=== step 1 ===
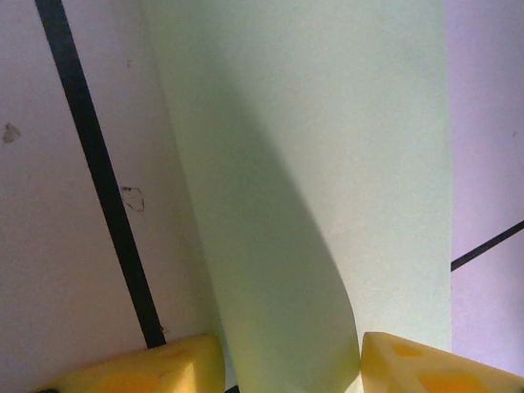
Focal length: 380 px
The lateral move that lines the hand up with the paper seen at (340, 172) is 0.014 m to the right.
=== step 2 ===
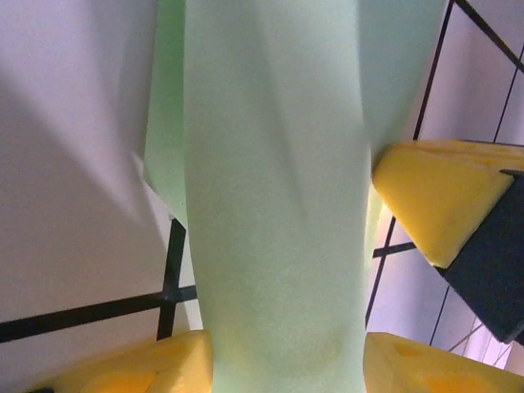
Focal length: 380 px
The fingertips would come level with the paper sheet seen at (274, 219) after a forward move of 0.015 m.
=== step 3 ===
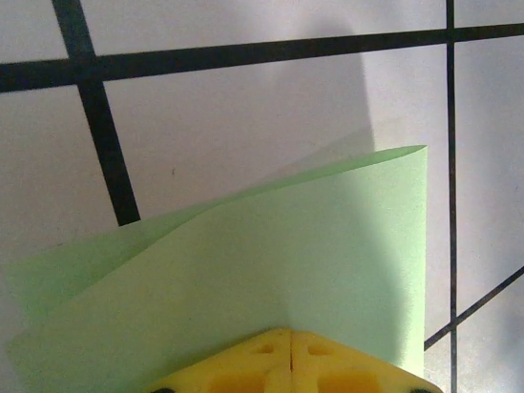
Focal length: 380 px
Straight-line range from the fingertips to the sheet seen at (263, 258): 0.026 m.
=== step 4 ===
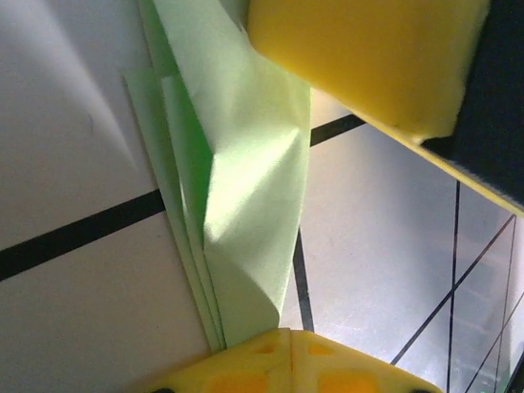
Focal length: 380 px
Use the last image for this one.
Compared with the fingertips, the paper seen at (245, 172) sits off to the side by 0.008 m to the left.
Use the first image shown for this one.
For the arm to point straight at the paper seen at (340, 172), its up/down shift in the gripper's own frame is 0.038 m up.
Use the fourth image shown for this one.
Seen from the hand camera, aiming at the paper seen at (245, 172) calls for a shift up.
